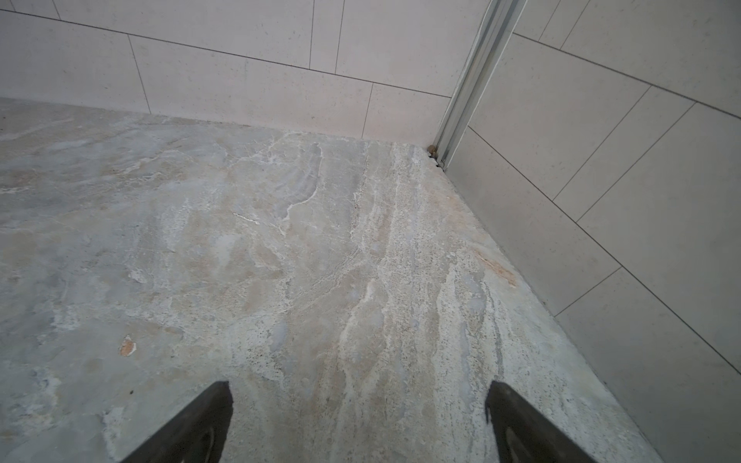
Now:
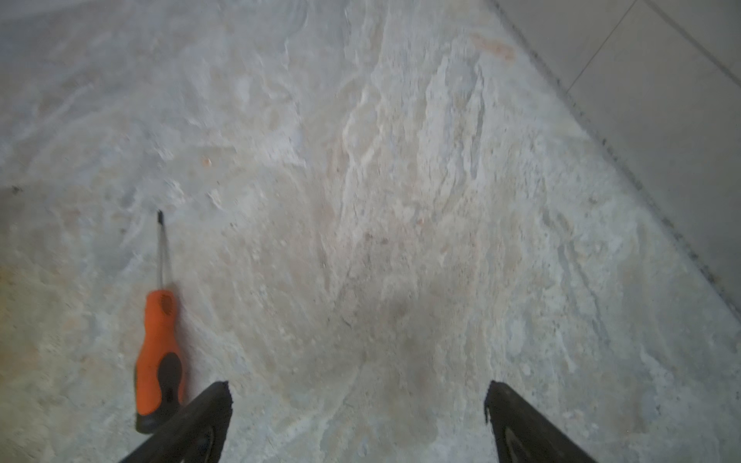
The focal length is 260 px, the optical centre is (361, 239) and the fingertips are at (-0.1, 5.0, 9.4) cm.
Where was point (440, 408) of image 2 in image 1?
out of view
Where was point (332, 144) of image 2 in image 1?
[324, 352]
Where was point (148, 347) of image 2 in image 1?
out of view
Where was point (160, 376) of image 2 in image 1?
out of view
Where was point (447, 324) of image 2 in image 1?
out of view
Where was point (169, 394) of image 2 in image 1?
out of view
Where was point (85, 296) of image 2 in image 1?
out of view
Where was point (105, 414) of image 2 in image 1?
out of view
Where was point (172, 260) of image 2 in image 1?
out of view
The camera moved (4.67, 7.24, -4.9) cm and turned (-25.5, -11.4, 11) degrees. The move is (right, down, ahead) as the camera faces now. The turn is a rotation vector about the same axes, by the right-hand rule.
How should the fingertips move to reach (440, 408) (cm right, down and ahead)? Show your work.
Match in image 1: out of view, so can't triangulate
Estimated depth ~ 16.0 cm
Right of the camera ~ 4.9 cm
Down from the camera ~ 9.7 cm
Offset = (right, down, depth) - fingertips = (4.9, 9.7, 16.0) - (-0.1, 5.0, 9.4) = (5.0, 4.7, 6.6) cm
If I closed now, would that point be between the fingertips? no
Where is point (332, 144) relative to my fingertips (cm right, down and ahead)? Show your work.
Match in image 1: (324, 352)
Lens distortion: small, but non-square pixels can throw off triangulation
Estimated depth ~ 24.1 cm
Right of the camera ~ -2.7 cm
Down from the camera ~ -8.3 cm
Offset = (right, down, depth) - fingertips = (-2.7, -8.3, 24.1) - (-0.1, 5.0, 9.4) = (-2.6, -13.3, 14.7) cm
If I closed now, would that point be between the fingertips? no
